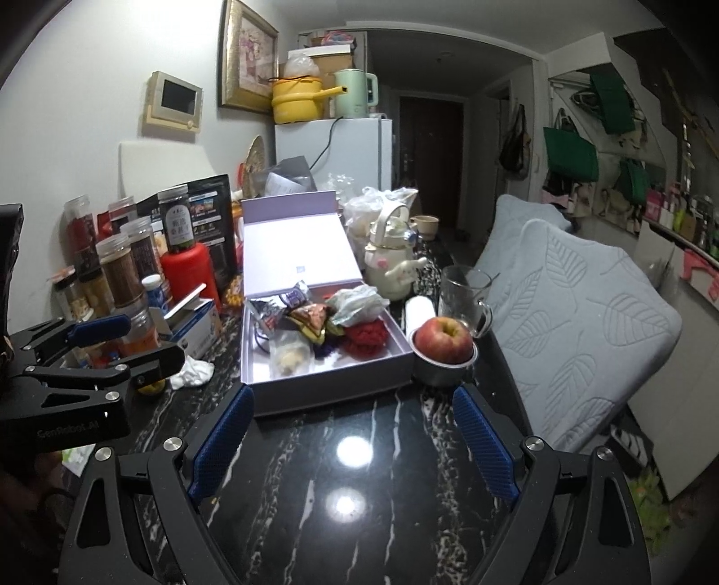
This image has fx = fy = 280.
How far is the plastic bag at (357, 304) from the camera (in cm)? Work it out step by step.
True size ≈ 5.2 cm
Endpoints: (354, 288), (362, 322)
Size in the image = sqrt((362 - 354)^2 + (322 - 288)^2) = 35 px
Distance = focal length * true size / size in the image = 280 * 5.2 / 35 = 41.6 cm
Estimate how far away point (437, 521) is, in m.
0.203
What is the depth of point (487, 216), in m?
2.908
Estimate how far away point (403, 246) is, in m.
0.505
